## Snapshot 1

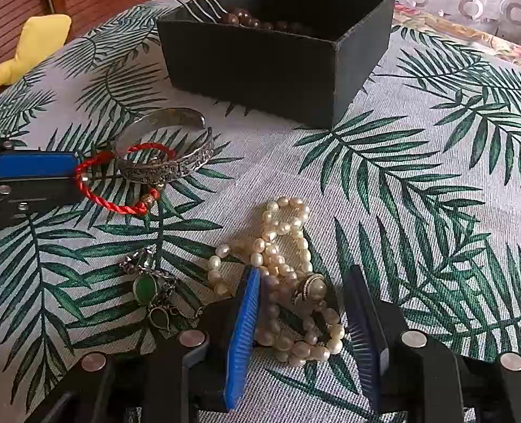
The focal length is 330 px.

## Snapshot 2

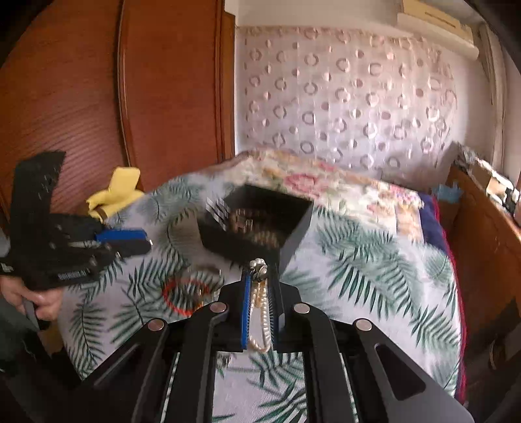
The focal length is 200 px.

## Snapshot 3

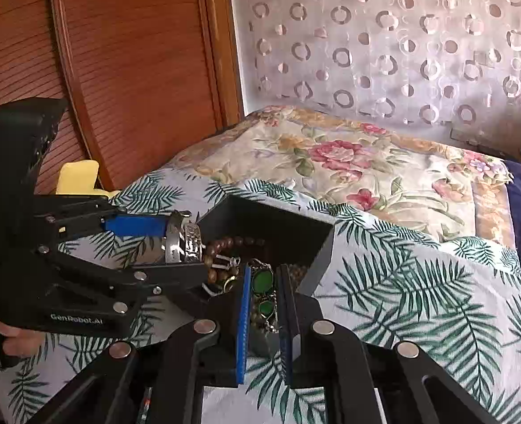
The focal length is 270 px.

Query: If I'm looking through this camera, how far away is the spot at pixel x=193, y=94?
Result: 117.7 cm.
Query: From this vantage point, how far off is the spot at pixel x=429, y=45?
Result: 128.1 cm.
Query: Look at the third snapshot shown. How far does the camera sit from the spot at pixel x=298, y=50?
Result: 180.5 cm.
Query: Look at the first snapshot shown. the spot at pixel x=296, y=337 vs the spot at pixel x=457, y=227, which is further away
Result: The spot at pixel x=457, y=227.
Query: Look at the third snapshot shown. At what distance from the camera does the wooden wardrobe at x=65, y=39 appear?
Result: 56.9 cm.
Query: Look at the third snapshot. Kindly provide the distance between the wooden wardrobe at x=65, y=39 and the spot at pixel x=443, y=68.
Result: 201.1 cm.
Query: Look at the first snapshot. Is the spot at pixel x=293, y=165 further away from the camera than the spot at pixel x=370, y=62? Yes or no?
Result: No.
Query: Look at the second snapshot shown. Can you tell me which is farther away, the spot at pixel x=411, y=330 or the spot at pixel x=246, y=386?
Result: The spot at pixel x=411, y=330.
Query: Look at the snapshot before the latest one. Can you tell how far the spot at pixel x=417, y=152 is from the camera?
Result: 141.4 cm.
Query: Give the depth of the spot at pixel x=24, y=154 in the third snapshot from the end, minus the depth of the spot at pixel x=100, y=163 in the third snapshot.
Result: -71.4 cm.
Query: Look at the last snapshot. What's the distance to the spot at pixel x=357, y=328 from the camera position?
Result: 22.3 cm.
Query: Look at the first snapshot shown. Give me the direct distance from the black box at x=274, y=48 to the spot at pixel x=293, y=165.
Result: 6.3 cm.
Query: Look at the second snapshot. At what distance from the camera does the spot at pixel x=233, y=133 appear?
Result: 228.8 cm.
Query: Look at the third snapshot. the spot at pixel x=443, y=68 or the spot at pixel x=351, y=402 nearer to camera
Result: The spot at pixel x=351, y=402.
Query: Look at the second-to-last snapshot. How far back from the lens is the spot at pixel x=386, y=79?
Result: 122.7 cm.
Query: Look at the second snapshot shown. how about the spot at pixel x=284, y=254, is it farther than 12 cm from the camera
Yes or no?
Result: Yes.
